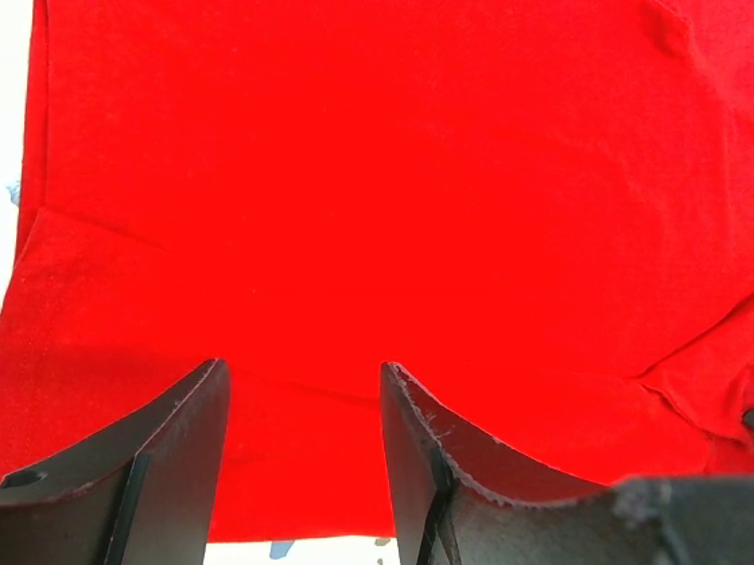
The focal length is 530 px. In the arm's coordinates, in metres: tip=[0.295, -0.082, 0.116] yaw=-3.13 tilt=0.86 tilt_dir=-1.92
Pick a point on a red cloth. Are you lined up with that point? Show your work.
Red cloth: pixel (310, 171)
Spot straight below the gripper: (224, 325)
Offset right in the image ~ 0.042 m
Offset up in the image ~ 0.075 m
Image right, in the arm's axes = (cos(yaw), sin(yaw)) = (cos(-3.13), sin(-3.13)) = (-1.000, -0.012)
Image up, in the arm's axes = (-sin(yaw), cos(yaw)) = (0.012, -1.000)
Move = offset right * image right + offset up * image up = 0.042 * (-1.000, -0.012) + 0.075 * (0.012, -1.000) = (-0.041, -0.076) m
Goal = tip + move = (0.295, -0.082) + (-0.041, -0.076) = (0.254, -0.158) m
Distance to move = sqrt((-0.041)**2 + (-0.076)**2) = 0.086 m
Lined up (within 0.02 m)? 0.086 >= 0.02, so no
